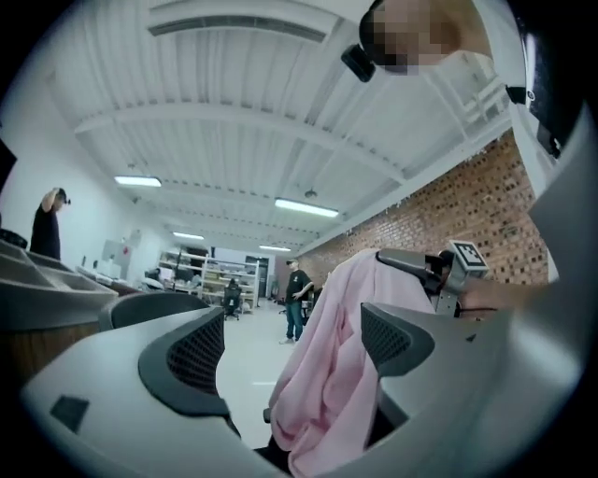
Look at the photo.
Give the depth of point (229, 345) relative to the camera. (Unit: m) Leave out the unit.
2.079
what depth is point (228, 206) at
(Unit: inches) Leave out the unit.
136.8
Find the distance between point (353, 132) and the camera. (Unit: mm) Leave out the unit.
1467
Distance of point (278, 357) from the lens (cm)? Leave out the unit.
190.7
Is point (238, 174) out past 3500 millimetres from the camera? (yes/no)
no
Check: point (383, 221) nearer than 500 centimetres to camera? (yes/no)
yes
